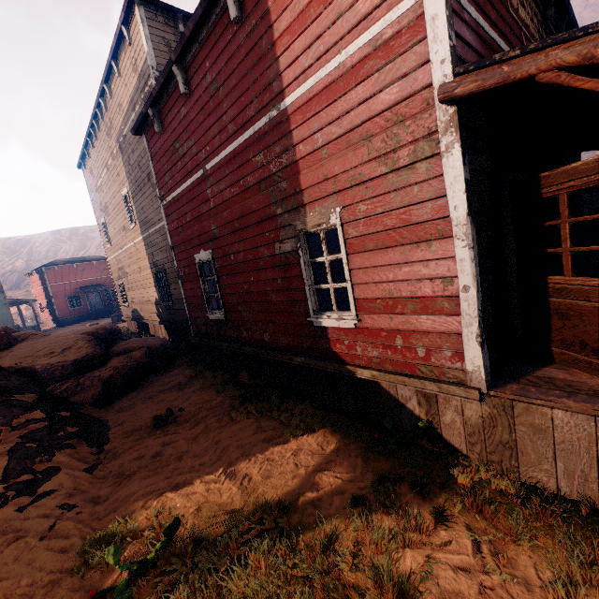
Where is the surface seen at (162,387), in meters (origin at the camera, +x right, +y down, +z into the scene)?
(-3.81, 2.43, 8.32)

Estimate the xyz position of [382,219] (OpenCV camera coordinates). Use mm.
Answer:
(1022, -987, 3695)

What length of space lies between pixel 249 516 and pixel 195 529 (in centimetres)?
62

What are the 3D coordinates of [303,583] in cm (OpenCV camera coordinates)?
(4, 245, 258)

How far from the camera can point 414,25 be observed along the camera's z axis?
9.71 ft

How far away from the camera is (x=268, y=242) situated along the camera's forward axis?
5449 millimetres

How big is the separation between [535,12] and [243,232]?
6.63m

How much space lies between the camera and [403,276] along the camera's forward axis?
12.0 ft

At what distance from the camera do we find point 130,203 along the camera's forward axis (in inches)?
538

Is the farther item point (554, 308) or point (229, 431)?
point (229, 431)

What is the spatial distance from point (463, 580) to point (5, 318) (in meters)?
40.5

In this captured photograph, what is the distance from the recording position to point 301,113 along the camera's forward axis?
422cm

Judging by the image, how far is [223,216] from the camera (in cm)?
637

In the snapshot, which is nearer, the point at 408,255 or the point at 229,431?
the point at 408,255

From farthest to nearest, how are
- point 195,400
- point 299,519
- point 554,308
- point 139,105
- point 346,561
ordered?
1. point 139,105
2. point 195,400
3. point 554,308
4. point 299,519
5. point 346,561

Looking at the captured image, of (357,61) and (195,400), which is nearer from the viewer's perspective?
(357,61)

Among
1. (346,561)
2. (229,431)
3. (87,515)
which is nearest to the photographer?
(346,561)

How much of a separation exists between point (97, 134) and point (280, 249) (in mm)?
15738

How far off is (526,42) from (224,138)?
211 inches

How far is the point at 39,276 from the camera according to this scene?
115 ft

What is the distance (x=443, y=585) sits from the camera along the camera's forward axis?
2369 millimetres

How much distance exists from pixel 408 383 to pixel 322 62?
4.22m

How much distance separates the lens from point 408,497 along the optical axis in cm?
323
